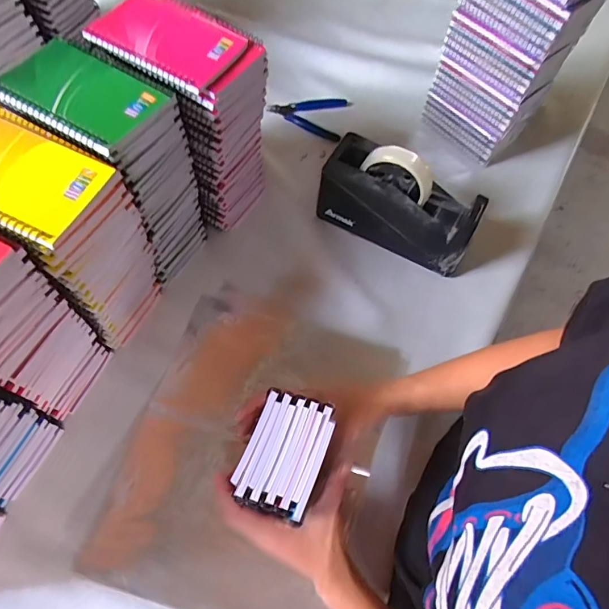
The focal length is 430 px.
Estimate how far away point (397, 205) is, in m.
0.515
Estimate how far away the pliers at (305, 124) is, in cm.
67.7
